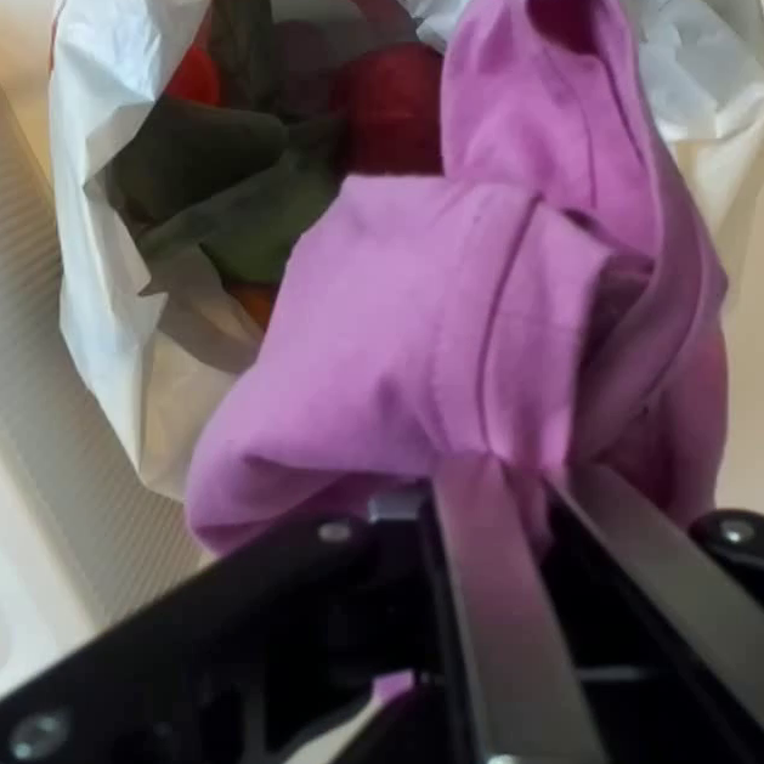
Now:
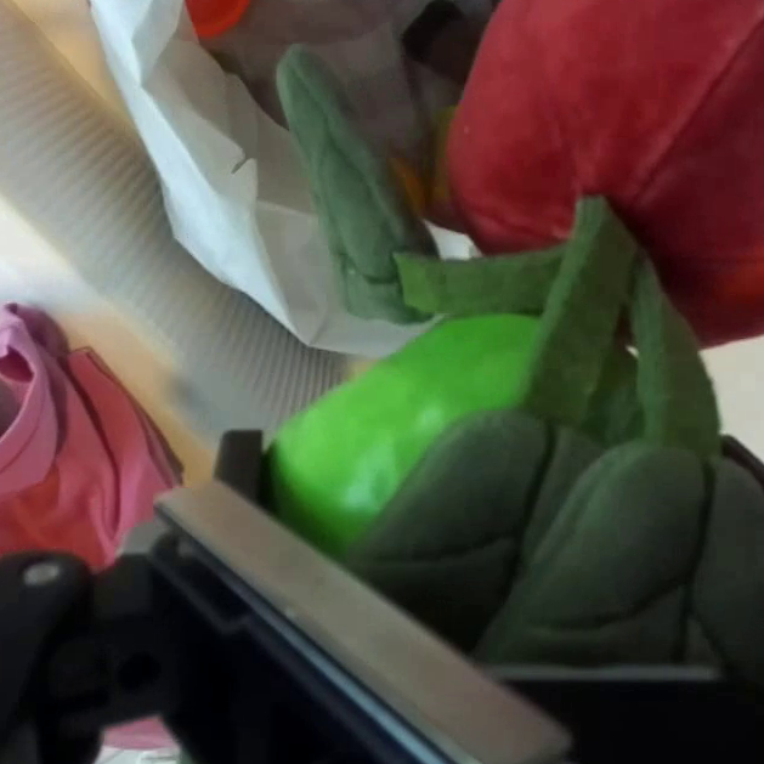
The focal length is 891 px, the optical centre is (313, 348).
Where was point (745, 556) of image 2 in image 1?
on the gripper
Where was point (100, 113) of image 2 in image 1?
[26, 172]
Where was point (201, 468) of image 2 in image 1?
hidden
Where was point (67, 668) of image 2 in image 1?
on the gripper
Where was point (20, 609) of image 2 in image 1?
on the gripper
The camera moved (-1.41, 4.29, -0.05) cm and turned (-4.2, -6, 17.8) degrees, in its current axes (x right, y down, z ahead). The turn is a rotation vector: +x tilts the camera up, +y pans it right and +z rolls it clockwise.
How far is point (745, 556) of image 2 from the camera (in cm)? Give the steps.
Match in image 1: it moves with the camera, so can't triangulate
Depth by eye ≈ 11.4 cm
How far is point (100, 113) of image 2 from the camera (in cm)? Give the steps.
Match in image 1: (26, 172)
Lens distortion: small
With the camera's turn undone = (26, 172) rotated by (4.2, 6, -17.8) degrees = (73, 192)
Parallax in y = 192 − 113 = 79 px
Pixels from centre = 192 − 348 = -156 px
Depth = (focal length × move down − pixels from centre × move ahead) / parallax = (891 × 4.29 − (-156) × (-0.05)) / 79 = (3822.39 − 7.8) / 79 = 3814.59 / 79 = 48.3 cm
